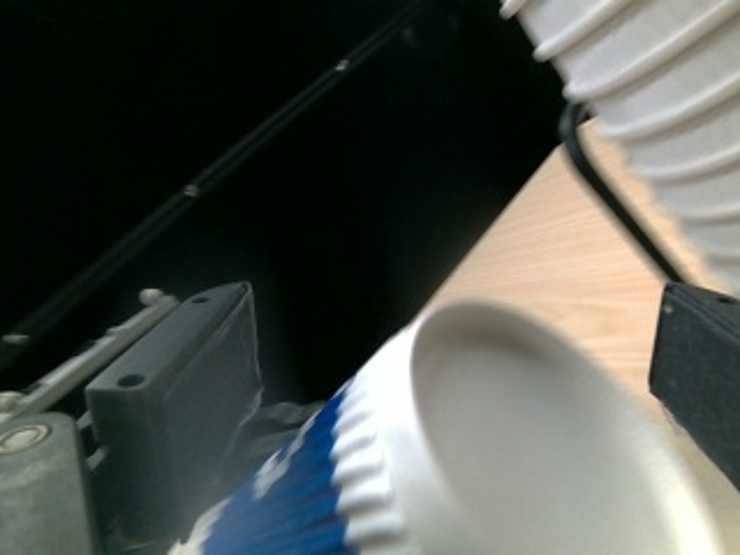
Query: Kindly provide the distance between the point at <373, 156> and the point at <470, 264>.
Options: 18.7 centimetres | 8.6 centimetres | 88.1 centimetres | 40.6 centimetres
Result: 88.1 centimetres
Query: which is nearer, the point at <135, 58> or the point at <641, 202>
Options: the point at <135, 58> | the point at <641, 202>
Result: the point at <641, 202>
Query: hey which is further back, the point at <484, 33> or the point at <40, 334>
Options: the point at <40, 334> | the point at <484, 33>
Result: the point at <484, 33>
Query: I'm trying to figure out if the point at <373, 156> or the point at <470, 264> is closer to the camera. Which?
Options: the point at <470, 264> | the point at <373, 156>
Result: the point at <470, 264>
